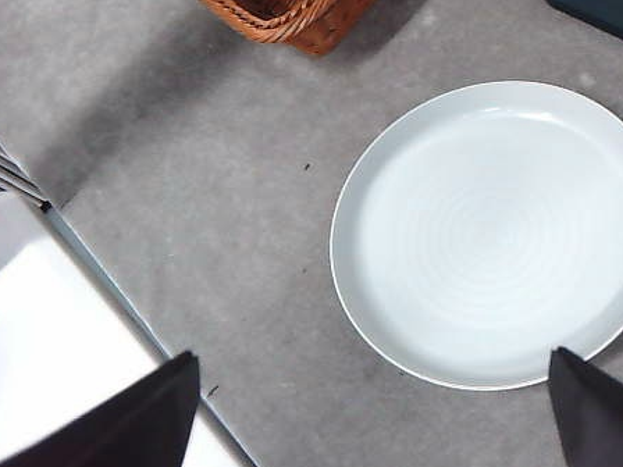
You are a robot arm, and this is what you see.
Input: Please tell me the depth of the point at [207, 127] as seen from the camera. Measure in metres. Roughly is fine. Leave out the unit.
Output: 0.49
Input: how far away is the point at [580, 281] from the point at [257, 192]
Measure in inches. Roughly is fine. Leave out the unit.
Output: 9
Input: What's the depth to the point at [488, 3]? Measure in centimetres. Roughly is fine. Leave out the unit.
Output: 42
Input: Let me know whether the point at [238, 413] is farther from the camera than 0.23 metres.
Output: Yes.
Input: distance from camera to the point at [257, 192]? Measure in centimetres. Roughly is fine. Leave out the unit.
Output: 44
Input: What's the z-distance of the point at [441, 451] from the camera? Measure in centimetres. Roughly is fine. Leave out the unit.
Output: 32
